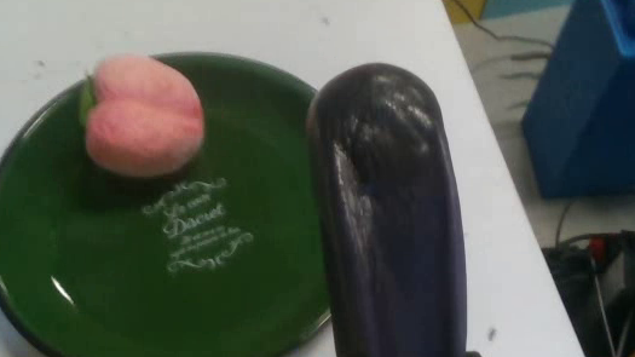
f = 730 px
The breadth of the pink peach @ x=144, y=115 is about 0.070 meters.
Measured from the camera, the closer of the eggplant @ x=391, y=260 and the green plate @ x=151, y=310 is the eggplant.
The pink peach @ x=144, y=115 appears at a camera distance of 0.418 meters.
